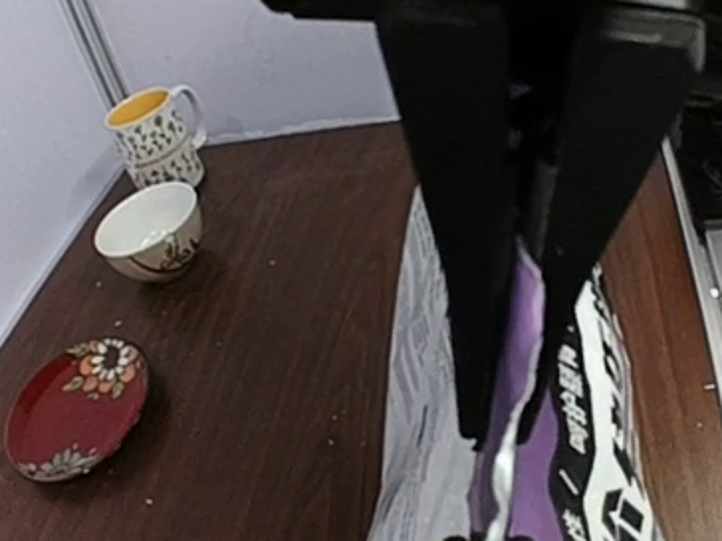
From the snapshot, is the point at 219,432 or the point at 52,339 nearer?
the point at 219,432

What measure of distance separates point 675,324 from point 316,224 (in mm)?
371

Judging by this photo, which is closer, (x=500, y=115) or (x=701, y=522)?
(x=500, y=115)

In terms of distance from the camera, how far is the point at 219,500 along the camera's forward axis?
46.5 cm

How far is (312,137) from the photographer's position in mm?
830

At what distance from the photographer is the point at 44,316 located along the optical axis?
2.310ft

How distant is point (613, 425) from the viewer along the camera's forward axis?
169 mm

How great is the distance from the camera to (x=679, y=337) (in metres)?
0.452

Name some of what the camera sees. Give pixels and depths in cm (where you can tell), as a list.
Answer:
- cream bowl (149, 232)
- red patterned saucer (76, 407): 56.7 cm

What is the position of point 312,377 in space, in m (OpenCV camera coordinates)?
(-0.040, 0.085, 0.532)

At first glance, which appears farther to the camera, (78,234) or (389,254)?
(78,234)

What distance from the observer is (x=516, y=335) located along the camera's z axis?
10.0 cm

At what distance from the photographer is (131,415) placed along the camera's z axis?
537mm

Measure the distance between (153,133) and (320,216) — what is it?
22.5 cm

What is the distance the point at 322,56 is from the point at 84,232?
381 millimetres

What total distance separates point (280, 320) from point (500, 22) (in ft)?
1.695

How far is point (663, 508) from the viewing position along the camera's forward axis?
0.363 meters

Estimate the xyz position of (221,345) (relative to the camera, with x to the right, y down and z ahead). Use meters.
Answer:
(-0.125, 0.067, 0.588)
